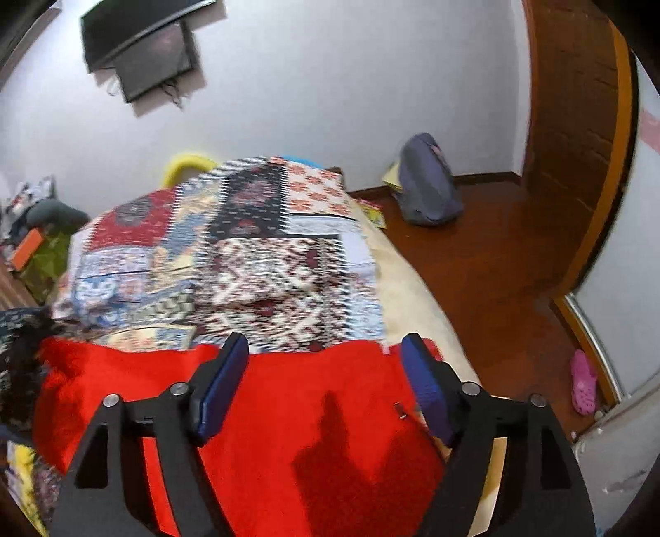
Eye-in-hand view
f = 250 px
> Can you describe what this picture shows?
A two-jawed gripper is held over a bright red cloth on a bed with a patchwork cover, in a room with a reddish-brown floor and an open doorway.
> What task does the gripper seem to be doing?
Handling a red cloth on a bed
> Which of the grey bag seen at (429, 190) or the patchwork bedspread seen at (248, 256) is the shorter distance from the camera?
patchwork bedspread
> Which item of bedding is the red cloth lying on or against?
The patchwork cover
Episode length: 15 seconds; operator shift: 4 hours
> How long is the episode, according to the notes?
The episode is 15 seconds long.
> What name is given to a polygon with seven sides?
A seven-sided polygon is called a heptagon.
